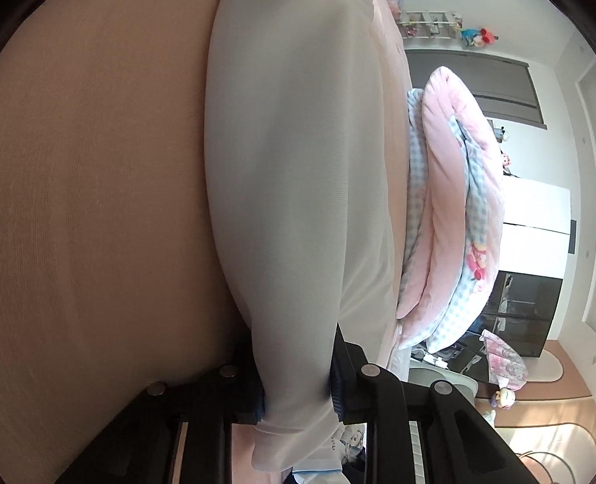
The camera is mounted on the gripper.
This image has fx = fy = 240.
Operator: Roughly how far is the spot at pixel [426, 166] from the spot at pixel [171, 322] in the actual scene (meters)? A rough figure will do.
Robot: 0.82
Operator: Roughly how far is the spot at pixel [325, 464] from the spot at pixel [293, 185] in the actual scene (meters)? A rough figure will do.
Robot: 0.20
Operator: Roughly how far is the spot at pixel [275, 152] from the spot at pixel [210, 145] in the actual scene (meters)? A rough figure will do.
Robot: 0.02
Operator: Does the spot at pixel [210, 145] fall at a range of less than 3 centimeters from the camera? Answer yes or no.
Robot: no
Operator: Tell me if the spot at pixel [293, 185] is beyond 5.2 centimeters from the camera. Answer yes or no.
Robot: yes
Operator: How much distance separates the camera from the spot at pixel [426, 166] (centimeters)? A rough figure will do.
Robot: 69
